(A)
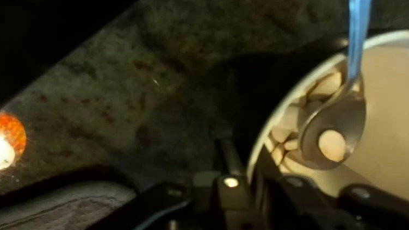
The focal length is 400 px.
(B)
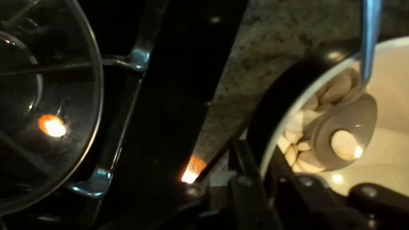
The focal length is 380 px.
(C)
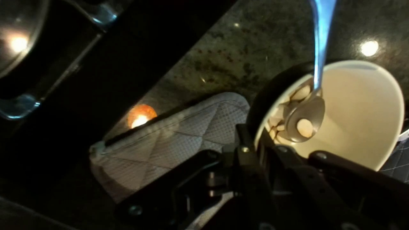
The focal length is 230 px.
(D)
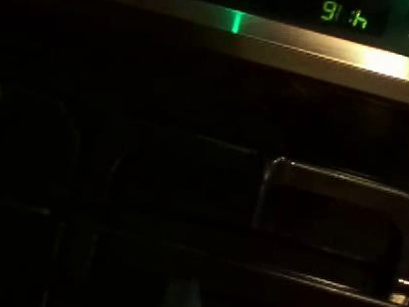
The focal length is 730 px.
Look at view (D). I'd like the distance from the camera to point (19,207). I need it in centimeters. 44.7 centimetres
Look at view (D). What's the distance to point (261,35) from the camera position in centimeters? 44.5 centimetres
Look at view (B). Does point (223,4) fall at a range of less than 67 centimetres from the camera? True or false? true
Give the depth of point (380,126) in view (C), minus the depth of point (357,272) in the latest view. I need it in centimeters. -26.3 centimetres
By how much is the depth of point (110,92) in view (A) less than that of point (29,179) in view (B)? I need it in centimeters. 6.6 centimetres
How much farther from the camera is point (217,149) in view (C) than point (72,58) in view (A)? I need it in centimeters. 9.8 centimetres
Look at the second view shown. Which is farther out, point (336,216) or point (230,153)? point (230,153)
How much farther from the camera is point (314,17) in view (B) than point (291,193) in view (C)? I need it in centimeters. 23.9 centimetres
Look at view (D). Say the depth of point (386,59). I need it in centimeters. 44.7 centimetres
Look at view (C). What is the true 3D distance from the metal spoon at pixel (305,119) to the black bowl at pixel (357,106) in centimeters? 4.2 centimetres
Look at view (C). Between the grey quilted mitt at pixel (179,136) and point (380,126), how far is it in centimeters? 18.8 centimetres
